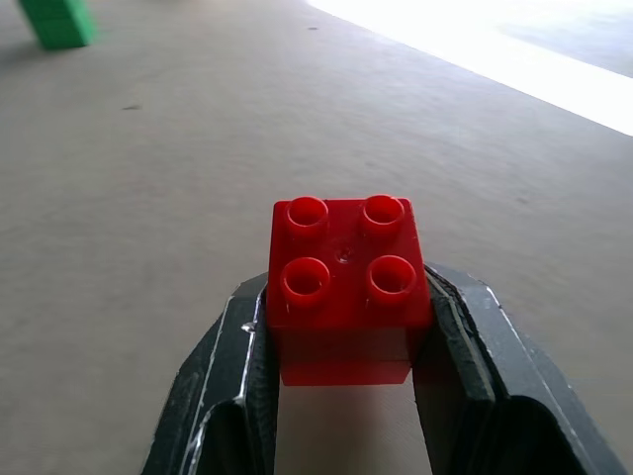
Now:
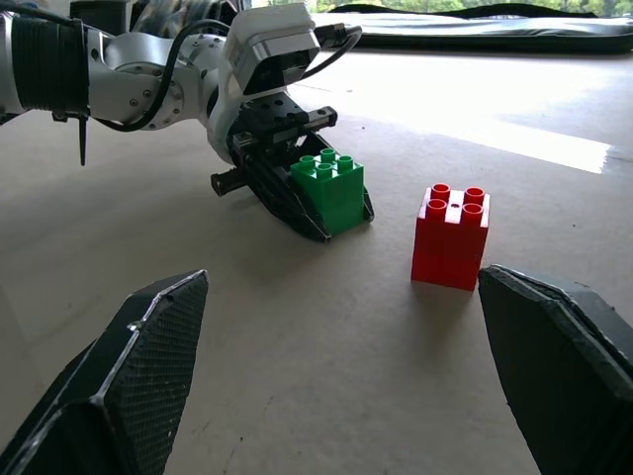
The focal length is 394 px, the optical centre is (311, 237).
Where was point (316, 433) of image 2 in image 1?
out of view
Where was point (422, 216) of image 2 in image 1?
moved
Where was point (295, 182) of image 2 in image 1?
moved
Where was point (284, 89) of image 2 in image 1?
out of view
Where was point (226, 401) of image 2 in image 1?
out of view
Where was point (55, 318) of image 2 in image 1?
out of view
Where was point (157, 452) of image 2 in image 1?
on the gripper
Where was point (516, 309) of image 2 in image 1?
on the gripper
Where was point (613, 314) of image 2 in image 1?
on the gripper
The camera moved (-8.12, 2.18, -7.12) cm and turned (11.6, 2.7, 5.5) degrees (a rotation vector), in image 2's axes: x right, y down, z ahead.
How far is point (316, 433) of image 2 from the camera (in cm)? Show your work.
Match in image 1: out of view, so can't triangulate
Depth by eye ≈ 13.5 cm
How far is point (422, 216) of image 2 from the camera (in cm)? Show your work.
Match in image 1: it moved, so can't triangulate
Depth by eye ≈ 17.8 cm
